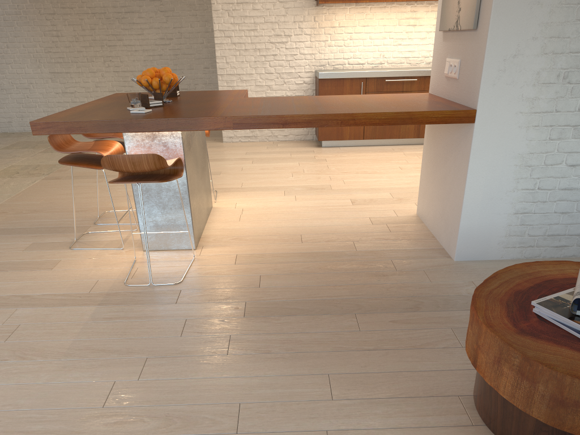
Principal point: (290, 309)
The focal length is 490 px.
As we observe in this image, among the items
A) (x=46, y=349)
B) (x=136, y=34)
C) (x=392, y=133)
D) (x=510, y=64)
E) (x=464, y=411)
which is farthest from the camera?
(x=136, y=34)

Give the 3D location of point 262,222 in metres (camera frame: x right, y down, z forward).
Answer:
(-0.22, -0.70, 3.98)

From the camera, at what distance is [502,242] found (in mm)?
3150

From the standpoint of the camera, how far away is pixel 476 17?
8.83 feet

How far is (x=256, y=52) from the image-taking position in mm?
6567

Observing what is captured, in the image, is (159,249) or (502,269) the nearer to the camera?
(502,269)

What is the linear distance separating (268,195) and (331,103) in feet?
5.17

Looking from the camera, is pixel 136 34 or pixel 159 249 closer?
pixel 159 249

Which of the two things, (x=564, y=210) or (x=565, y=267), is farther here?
(x=564, y=210)

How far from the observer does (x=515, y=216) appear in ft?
10.1

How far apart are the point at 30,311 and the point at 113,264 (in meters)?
0.69

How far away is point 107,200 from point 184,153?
1786mm

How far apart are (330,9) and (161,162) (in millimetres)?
4921

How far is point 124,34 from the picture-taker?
7.78 metres

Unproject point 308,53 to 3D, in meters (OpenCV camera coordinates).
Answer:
(0.25, -3.41, 6.59)

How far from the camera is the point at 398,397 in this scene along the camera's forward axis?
2007 millimetres

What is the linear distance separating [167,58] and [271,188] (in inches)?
180

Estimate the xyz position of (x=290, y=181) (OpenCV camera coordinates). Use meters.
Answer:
(0.01, -1.32, 5.09)

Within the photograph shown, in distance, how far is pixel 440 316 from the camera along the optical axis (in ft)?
8.46

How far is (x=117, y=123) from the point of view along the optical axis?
276 centimetres

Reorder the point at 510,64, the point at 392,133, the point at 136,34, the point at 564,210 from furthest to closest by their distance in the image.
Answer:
the point at 136,34 → the point at 392,133 → the point at 564,210 → the point at 510,64

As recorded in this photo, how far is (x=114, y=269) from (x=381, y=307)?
173cm

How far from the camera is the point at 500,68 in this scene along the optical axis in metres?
2.67
